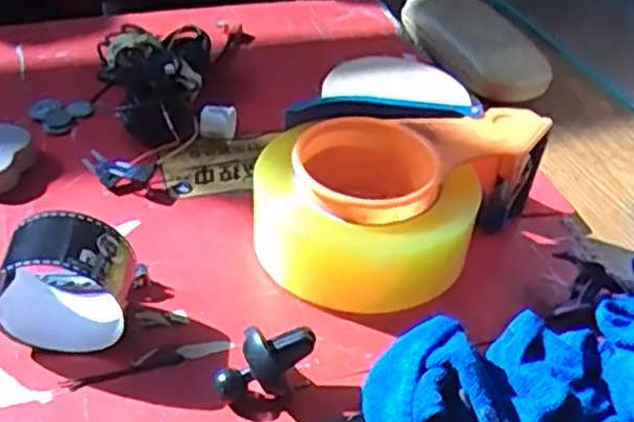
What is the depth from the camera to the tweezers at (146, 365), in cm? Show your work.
Edge pixels: (60, 384), (230, 342)
Physical size across the view ~ 8.5 cm
Apparent size = sqrt((230 - 60)**2 + (384 - 342)**2) = 175 px
Focal length ~ 740 px
Distance from the camera = focal length * physical size / apparent size = 740 * 8.5 / 175 = 35.9 cm
